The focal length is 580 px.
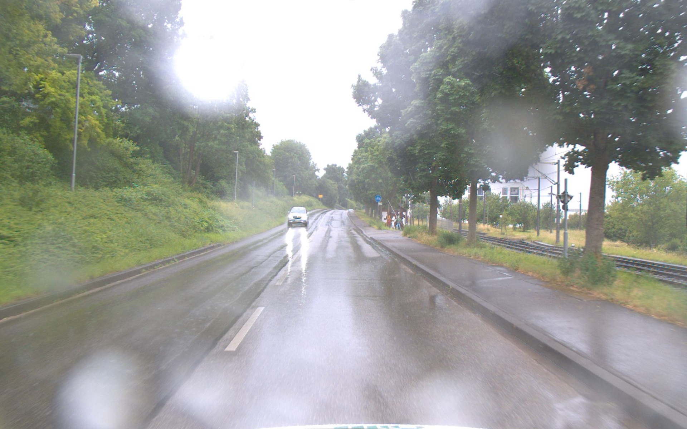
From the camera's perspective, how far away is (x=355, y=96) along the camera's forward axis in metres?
32.3

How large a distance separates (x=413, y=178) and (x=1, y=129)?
2022 cm

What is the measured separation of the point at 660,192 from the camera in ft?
218

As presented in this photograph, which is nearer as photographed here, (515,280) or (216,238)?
(515,280)

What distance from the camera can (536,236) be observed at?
6648 cm

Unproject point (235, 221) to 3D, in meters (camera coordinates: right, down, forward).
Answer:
(-6.71, 0.61, 34.13)

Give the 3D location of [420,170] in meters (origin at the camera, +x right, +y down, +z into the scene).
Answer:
(3.77, -2.04, 30.24)

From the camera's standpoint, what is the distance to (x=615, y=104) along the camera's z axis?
32.2ft

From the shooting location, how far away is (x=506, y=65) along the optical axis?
12.1m

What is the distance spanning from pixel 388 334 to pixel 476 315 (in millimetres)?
1893

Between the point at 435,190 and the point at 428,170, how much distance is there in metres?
1.23

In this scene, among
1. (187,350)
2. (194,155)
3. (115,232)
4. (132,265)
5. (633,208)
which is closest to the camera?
(187,350)

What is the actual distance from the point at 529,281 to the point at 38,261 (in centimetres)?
987

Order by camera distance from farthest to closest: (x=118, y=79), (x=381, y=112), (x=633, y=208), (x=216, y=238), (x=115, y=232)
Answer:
(x=633, y=208) > (x=118, y=79) > (x=381, y=112) > (x=216, y=238) > (x=115, y=232)

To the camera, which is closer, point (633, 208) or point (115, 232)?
point (115, 232)

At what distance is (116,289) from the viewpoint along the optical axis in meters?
11.6

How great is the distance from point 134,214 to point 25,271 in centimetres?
1020

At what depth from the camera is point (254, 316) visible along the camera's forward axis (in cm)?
866

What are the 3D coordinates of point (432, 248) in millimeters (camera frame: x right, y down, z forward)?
(3310, 1420, 22826)

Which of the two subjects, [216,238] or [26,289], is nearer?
[26,289]

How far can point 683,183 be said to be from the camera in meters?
65.4

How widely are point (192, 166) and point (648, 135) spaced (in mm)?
50910

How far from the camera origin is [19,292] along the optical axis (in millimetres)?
9069
